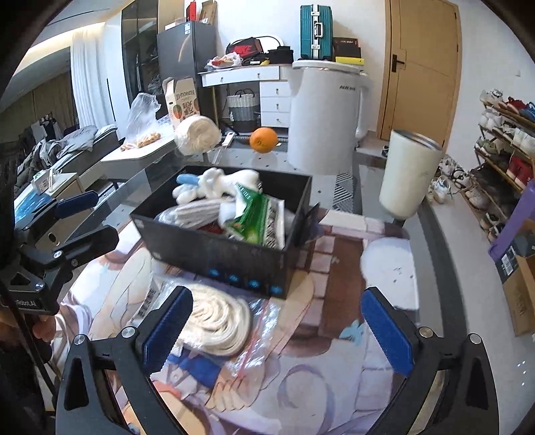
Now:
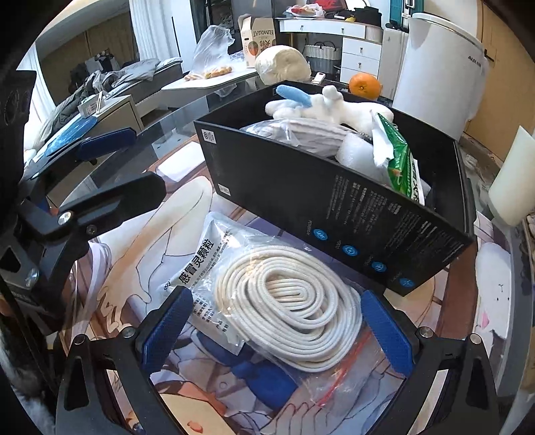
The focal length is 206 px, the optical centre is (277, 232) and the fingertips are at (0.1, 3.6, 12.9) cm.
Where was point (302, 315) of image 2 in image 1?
[208, 321]
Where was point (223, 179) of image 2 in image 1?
[154, 248]
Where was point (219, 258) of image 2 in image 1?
[159, 299]
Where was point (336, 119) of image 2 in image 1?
[217, 192]
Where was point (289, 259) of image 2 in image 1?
[197, 291]
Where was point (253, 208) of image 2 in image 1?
[176, 264]
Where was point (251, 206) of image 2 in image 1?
[174, 263]
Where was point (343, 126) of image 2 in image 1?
[223, 196]
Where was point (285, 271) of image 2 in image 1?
[194, 298]
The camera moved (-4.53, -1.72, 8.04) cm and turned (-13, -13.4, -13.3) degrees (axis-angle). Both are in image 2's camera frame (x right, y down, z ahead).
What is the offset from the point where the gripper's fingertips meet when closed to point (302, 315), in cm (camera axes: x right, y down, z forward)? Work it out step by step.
Same point in image 1: (208, 321)
Lens distortion: too large to triangulate
Estimated depth ≈ 10.3 cm
Right of the camera ≈ 1.3 cm
Down from the camera ≈ 4.4 cm
From the fingertips = (right, down, depth) - fingertips = (1.3, 4.4, 10.3) - (0.1, 3.6, 12.9) = (1.2, 0.8, -2.6) cm
Between the fingers? maybe
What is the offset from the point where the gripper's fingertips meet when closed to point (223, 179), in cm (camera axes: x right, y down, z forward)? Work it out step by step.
Same point in image 1: (154, 248)
Lens distortion: too large to triangulate
Estimated depth ≈ 15.0 cm
Right of the camera ≈ -4.1 cm
Down from the camera ≈ -4.0 cm
From the fingertips = (right, down, depth) - fingertips = (-4.1, -4.0, 15.0) - (0.1, 3.6, 12.9) = (-4.2, -7.6, 2.1) cm
Between the fingers? no
